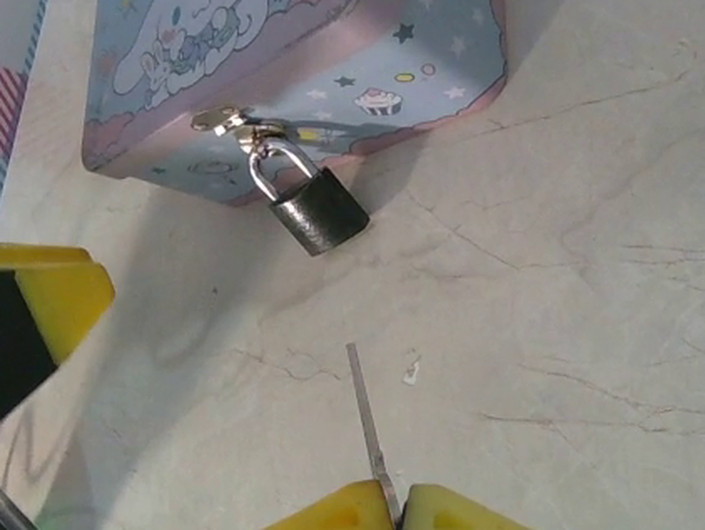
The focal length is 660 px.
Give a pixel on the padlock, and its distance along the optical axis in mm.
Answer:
(314, 214), 256 mm

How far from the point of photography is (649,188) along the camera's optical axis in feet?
0.613

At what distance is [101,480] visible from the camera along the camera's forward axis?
15.08 inches

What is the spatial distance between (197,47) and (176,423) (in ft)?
0.627

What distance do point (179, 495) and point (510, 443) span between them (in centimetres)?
19.1

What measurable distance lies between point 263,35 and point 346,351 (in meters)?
0.121

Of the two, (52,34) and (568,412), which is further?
(52,34)

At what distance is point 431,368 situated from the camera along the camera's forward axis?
23.0 centimetres

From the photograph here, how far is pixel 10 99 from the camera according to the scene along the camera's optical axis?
0.677m

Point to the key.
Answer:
[371, 432]

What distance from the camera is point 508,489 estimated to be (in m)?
0.200

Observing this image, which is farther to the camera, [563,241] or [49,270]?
[49,270]

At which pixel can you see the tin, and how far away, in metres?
(411, 22), 0.194 metres

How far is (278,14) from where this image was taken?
20.5 cm

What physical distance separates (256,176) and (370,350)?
0.260 ft

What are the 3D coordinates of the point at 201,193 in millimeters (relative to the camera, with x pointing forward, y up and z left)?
(313, 34, 71)

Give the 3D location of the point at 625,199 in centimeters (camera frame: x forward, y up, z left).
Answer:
(19.1, 1.9, -8.1)

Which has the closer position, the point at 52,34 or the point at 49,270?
the point at 49,270

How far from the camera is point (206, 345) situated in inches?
13.12

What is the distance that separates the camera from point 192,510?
31.5cm
